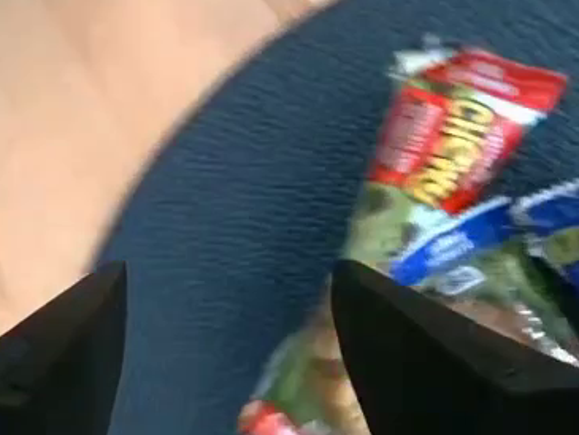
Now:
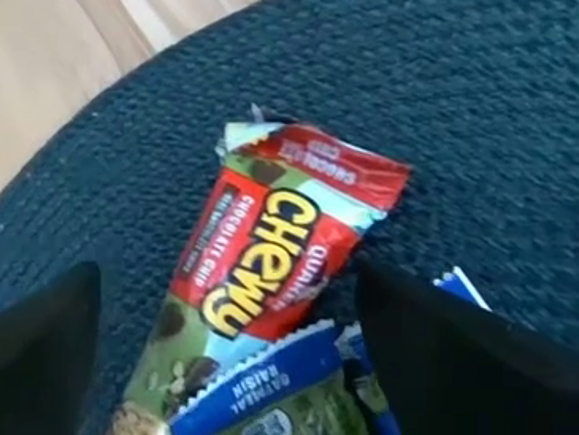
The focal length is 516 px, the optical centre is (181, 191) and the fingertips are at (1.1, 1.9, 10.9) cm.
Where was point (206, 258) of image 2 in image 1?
[403, 152]
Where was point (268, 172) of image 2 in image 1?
[446, 86]
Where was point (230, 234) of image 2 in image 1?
[421, 133]
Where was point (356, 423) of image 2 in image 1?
[534, 271]
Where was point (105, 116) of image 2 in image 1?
[272, 60]
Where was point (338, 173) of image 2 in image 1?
[503, 87]
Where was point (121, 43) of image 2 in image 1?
[279, 1]
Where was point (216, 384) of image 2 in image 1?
[423, 242]
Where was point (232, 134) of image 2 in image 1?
[406, 59]
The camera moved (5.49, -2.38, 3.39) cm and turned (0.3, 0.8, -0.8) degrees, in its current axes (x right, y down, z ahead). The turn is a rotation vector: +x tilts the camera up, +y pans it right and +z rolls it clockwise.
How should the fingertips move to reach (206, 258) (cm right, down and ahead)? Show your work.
Match in image 1: (403, 152)
Lens distortion: small
Without the rotation = (403, 152) rotated by (-0.3, -0.8, 0.8) degrees = (395, 158)
Disparity in x = 395 − 206 = 189 px
Pixels from centre = 395 − 181 = 214 px
Depth = (focal length × move right − pixels from centre × move ahead) / disparity = (516 × 5.49 − 214 × 3.39) / 189 = (2832.84 − 725.46) / 189 = 2107.38 / 189 = 11.2 cm
Right of the camera = (x − centre x) × depth / focal length = (206 − 181) × 11.2 / 516 = 0.5 cm
Down from the camera = (y − centre y) × depth / focal length = (258 − 191) × 11.2 / 516 = 1.5 cm
From the fingertips = (right, down, depth) − fingertips = (0.5, 1.5, 11.2) − (1.1, 1.9, 10.9) = (-0.6, -0.4, 0.3) cm
Is that point where the fingertips would close? yes
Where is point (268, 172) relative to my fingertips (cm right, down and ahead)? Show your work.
Match in image 1: (446, 86)
Lens distortion: small
Without the rotation = (446, 86) rotated by (-0.3, -0.8, 0.8) degrees = (438, 93)
Disparity in x = 438 − 268 = 170 px
Pixels from centre = 438 − 181 = 257 px
Depth = (focal length × move right − pixels from centre × move ahead) / disparity = (516 × 5.49 − 257 × 3.39) / 170 = (2832.84 − 871.23) / 170 = 1961.61 / 170 = 11.5 cm
Right of the camera = (x − centre x) × depth / focal length = (268 − 181) × 11.5 / 516 = 1.9 cm
Down from the camera = (y − centre y) × depth / focal length = (172 − 191) × 11.5 / 516 = -0.4 cm
From the fingertips = (right, down, depth) − fingertips = (1.9, -0.4, 11.5) − (1.1, 1.9, 10.9) = (0.8, -2.3, 0.6) cm
Is that point where the fingertips would close? no
